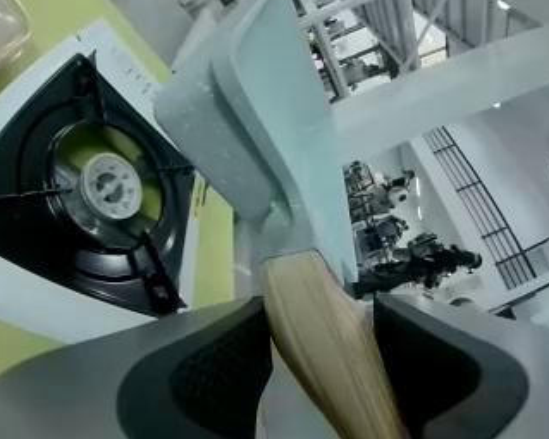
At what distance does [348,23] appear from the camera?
4.46m

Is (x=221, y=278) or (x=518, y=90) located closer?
(x=221, y=278)

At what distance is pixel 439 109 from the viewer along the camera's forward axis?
97.7 cm

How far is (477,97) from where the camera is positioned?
905 mm

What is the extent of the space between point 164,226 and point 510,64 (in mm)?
1446

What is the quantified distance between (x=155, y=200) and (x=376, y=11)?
1776mm

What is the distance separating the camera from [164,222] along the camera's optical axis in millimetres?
293

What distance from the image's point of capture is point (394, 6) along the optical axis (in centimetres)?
94.4

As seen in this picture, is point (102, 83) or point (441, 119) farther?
point (441, 119)

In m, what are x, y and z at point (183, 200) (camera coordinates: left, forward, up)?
(0.116, 0.330, 0.022)

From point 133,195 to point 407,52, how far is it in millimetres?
1498

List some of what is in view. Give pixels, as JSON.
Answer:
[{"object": "frying pan", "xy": [255, 112]}, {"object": "wooden handle", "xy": [333, 388]}, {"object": "black burner", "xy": [90, 185]}]

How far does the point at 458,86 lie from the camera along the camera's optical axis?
2.872 feet

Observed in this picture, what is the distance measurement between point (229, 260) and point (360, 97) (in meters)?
1.01

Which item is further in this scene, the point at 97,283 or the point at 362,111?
the point at 362,111

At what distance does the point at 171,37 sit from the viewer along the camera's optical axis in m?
1.65

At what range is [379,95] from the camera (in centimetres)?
104.5

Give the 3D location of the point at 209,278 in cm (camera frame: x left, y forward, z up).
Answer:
(11.0, 44.5, -9.9)
